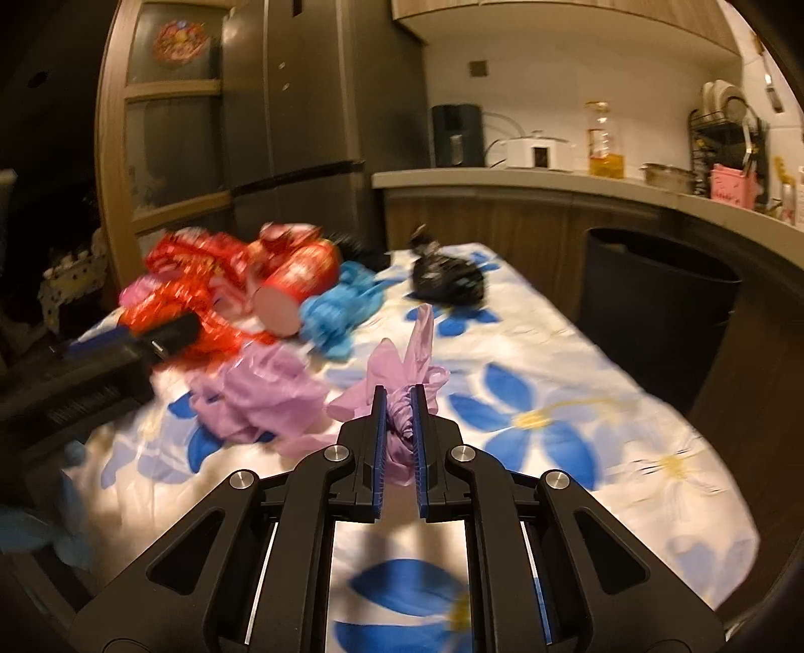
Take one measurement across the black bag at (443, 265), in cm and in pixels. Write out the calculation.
Real size ~ 6.8 cm
Endpoints: (413, 265), (477, 266)
Apparent size = sqrt((477 - 413)**2 + (266 - 265)**2) = 64 px
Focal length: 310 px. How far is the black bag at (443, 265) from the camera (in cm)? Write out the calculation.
Distance = focal length * real size / apparent size = 310 * 6.8 / 64 = 32.9 cm
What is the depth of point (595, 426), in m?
0.152
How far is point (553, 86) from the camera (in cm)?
93.9
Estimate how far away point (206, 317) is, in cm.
23.2
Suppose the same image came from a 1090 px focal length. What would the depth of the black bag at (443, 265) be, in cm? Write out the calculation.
Distance = focal length * real size / apparent size = 1090 * 6.8 / 64 = 115.8 cm
